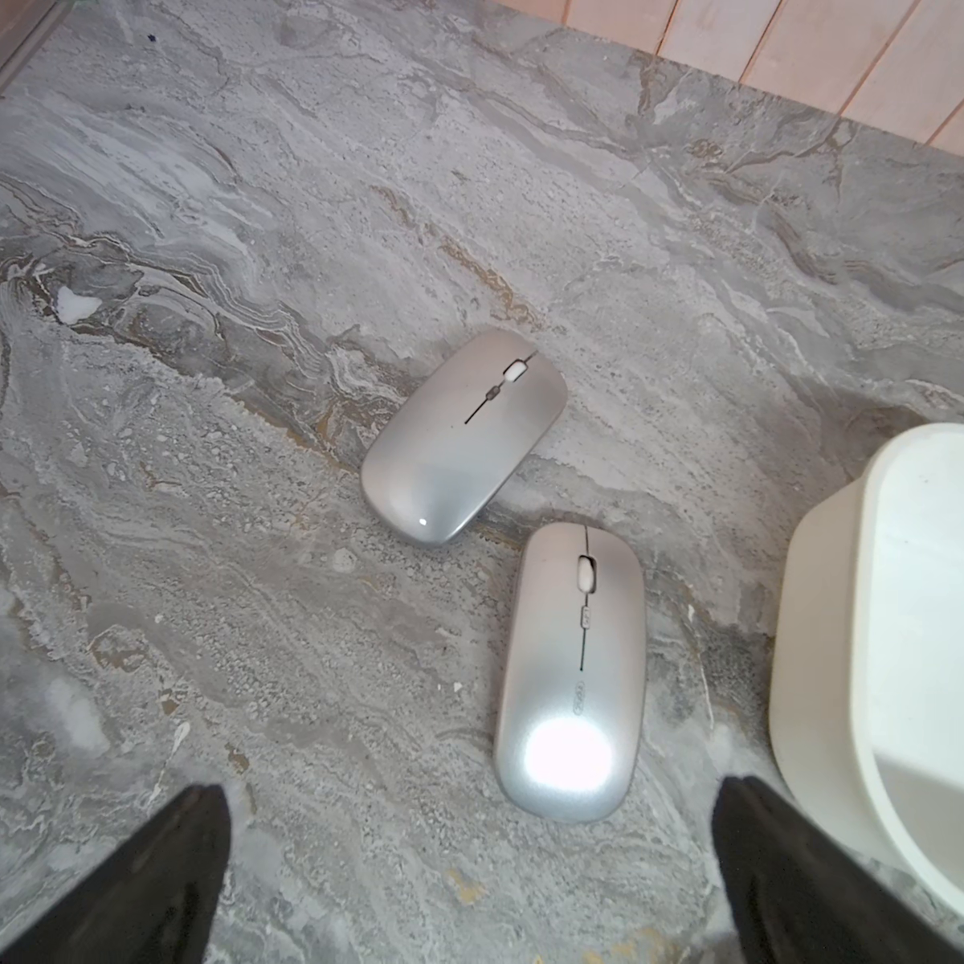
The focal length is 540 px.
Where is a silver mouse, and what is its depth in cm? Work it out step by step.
Location: (573, 688)
Endpoints: (506, 663), (644, 682)
Size in pixels = sqrt((644 - 506)^2 + (682 - 663)^2) = 139 px
Actual size ≈ 5.4 cm
Distance from the camera = focal length * actual size / size in pixels = 540 * 5.4 / 139 = 21.0 cm
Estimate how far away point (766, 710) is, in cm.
23.5
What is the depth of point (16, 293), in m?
0.259
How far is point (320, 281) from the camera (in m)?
0.280
